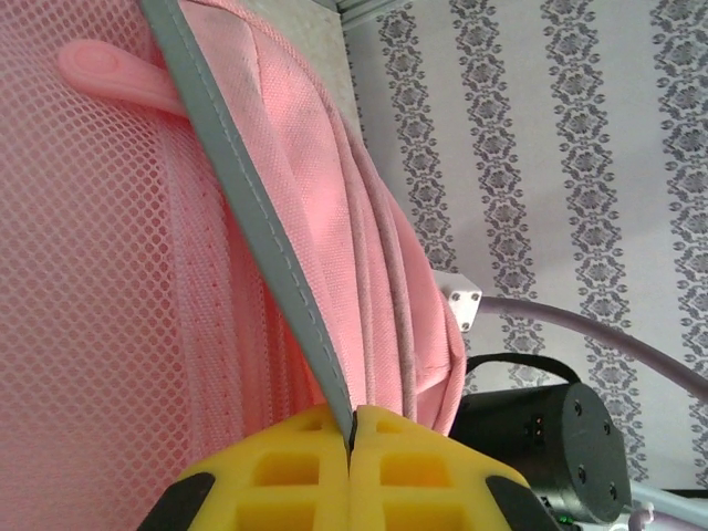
Where along the depth axis is the spot at (492,257), counting from the camera?
A) 78.1cm B) 307.3cm C) 609.7cm D) 154.9cm
-> A
please estimate depth for the spot at (591,261)
A) 34.9cm B) 70.6cm C) 142.9cm D) 17.2cm
-> B
Which object, the spot at (561,427) or the spot at (309,316), has more distance to the camera?
A) the spot at (561,427) B) the spot at (309,316)
-> A
Say the depth of the spot at (445,146).
A) 109.9cm B) 78.1cm
-> B
camera to the spot at (672,409) distance pls
A) 32.9cm B) 147.2cm C) 69.6cm
-> C
Please verify whether the lens is less than 90cm from the spot at (593,256).
A) Yes B) No
-> A
how far apart the spot at (561,427) and the spot at (593,256)
A) 17.1cm B) 62.3cm C) 32.7cm D) 118.8cm
-> B
